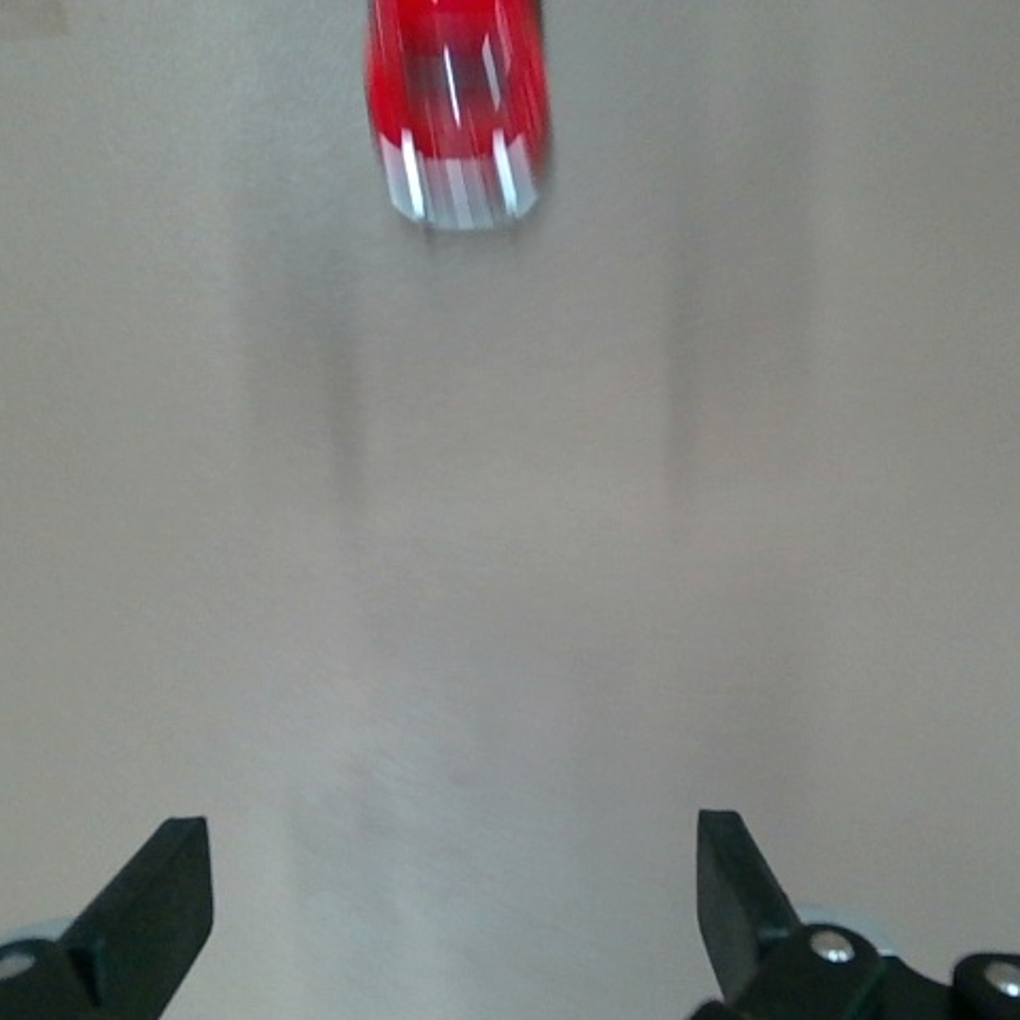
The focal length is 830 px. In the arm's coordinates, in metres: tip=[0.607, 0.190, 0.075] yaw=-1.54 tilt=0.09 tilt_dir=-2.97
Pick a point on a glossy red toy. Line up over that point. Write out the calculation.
Glossy red toy: at (457, 107)
Where the gripper would land: (471, 685)
Gap right in the image ≈ 0.002 m
Gap up in the image ≈ 0.157 m
Image right, in the arm's axes = (cos(yaw), sin(yaw)) = (cos(-1.54), sin(-1.54)) = (0.031, -1.000)
Image up, in the arm's axes = (-sin(yaw), cos(yaw)) = (1.000, 0.031)
Move = gap right × image right + gap up × image up = 0.002 × (0.031, -1.000) + 0.157 × (1.000, 0.031) = (0.157, 0.003) m
Goal = tip + move = (0.607, 0.190) + (0.157, 0.003) = (0.764, 0.193) m
Distance to move = √(0.157² + 0.003²) = 0.157 m
Already lined up (within 0.02 m)? 0.157 ≥ 0.02, so no
